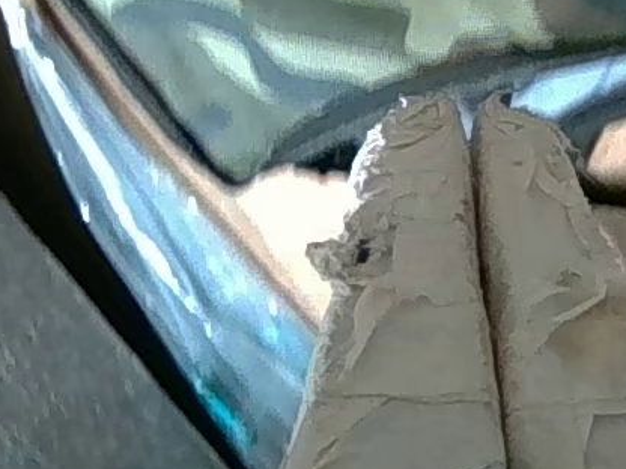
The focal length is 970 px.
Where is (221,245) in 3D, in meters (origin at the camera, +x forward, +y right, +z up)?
(0.879, -0.079, -0.010)

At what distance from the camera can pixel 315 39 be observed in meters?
0.43

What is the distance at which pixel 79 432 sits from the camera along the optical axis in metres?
0.87

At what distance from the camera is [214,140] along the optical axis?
18.97 inches

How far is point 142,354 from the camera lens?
3.127 ft

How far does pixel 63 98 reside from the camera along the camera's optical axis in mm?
805

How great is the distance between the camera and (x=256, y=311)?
89.7 cm

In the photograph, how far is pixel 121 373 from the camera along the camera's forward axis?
2.971 feet

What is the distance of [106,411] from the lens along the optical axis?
0.89 metres

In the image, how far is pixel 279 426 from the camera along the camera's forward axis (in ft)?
2.94

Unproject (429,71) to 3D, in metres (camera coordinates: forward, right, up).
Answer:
(0.413, 0.051, 0.070)

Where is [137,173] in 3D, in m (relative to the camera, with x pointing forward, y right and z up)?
(0.850, -0.149, 0.053)
